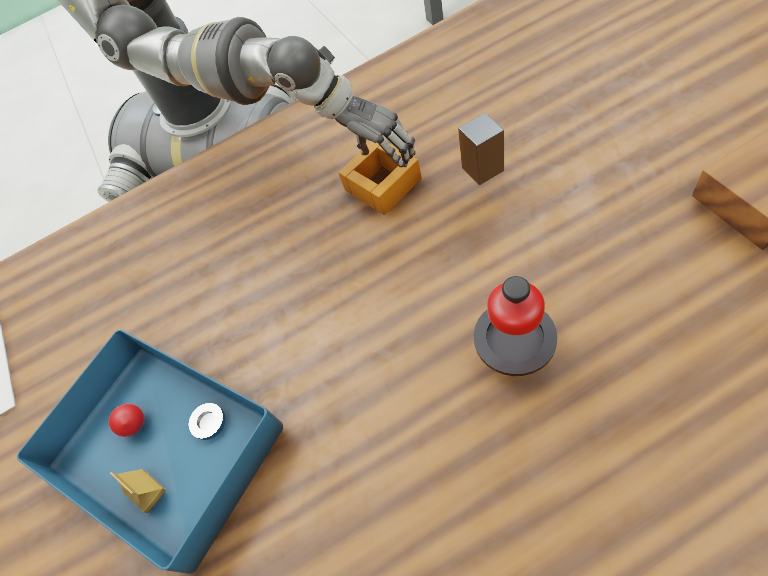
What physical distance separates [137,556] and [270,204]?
0.595 metres

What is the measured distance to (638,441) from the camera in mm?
694

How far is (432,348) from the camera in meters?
0.811

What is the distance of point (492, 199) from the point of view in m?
0.929

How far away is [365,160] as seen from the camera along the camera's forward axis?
96.6 cm

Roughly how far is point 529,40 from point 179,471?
3.311 feet

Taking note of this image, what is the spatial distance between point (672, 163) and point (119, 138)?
134.3cm

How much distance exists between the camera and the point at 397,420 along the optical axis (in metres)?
0.766

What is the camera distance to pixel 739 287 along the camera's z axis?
2.530 feet

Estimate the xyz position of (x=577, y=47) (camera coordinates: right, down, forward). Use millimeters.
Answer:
(376, -467, 1077)

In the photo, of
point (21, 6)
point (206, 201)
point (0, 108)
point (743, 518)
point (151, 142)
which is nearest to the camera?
point (743, 518)

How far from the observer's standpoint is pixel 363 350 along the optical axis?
83.1 centimetres

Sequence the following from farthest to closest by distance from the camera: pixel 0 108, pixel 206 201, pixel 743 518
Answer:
pixel 0 108 → pixel 206 201 → pixel 743 518

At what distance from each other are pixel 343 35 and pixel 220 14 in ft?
2.386

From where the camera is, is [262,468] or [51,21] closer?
[262,468]

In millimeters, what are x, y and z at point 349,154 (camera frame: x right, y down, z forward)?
(-65, -252, 1046)

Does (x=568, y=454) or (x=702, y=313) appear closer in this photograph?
(x=568, y=454)

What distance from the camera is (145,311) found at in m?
0.946

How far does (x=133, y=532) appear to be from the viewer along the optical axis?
740 mm

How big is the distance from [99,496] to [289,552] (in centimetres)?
29.9

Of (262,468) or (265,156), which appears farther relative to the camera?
(265,156)

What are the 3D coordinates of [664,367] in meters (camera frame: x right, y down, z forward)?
(0.371, 0.105, 0.735)

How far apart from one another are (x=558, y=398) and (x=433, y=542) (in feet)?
0.806
